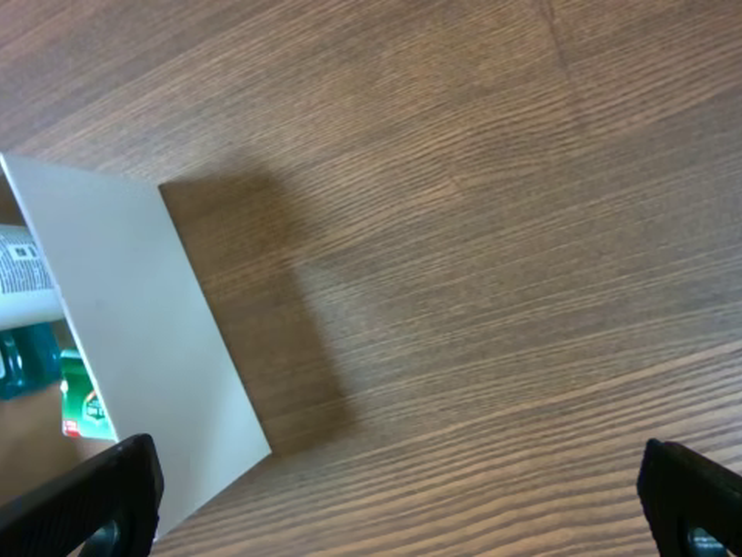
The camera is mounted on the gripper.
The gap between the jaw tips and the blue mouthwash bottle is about 13 in.
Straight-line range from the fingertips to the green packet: 12 in.
